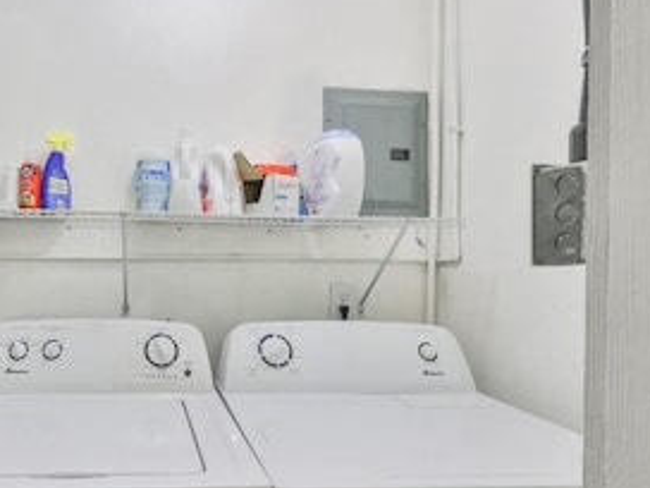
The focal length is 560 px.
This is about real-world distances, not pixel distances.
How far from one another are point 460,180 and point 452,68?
0.38m

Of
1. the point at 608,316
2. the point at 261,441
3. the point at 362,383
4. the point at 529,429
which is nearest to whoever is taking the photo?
the point at 608,316

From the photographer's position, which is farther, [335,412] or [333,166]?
[333,166]

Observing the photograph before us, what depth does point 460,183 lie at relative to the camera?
6.86 ft

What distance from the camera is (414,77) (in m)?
2.16

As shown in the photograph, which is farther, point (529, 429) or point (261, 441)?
point (529, 429)

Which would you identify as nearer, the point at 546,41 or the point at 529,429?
the point at 529,429

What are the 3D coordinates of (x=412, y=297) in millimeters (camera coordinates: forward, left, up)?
(2130, -260, -189)

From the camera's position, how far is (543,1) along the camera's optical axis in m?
1.73

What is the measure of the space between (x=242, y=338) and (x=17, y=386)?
0.65 m

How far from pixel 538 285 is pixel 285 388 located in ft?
2.42

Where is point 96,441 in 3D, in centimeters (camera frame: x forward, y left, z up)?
(103, 45, -39)

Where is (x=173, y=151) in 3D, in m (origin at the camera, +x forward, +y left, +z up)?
(1.83, 0.52, 0.31)

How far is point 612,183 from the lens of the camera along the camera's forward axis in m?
0.48

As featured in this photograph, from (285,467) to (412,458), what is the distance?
0.26 meters

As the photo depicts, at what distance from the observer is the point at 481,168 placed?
1.99 m

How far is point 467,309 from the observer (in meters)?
2.03

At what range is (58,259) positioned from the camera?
1.70 m

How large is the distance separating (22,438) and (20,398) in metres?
0.37

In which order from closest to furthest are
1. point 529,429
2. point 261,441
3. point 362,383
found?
point 261,441
point 529,429
point 362,383

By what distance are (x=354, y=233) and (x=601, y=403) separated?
5.17ft

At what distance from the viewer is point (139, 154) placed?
1.79 meters

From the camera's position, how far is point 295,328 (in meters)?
1.73
